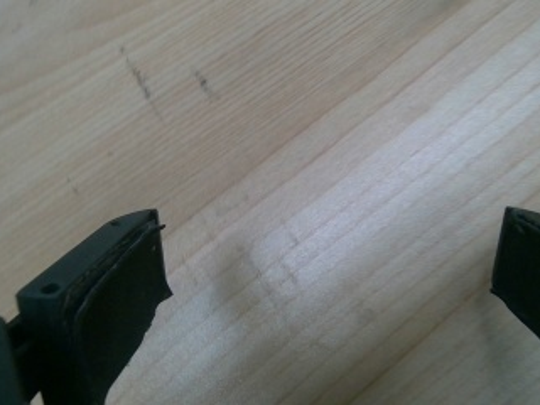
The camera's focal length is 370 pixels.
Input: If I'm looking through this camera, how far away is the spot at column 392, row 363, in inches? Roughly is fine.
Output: 4 in
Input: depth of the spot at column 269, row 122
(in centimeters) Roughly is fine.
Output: 13 cm
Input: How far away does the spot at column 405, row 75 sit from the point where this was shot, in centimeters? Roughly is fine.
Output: 13 cm
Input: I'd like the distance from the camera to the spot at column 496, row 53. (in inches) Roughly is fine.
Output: 5 in
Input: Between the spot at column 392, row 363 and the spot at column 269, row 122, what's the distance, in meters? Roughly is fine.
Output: 0.09 m
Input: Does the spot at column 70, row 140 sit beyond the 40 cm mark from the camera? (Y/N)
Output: N
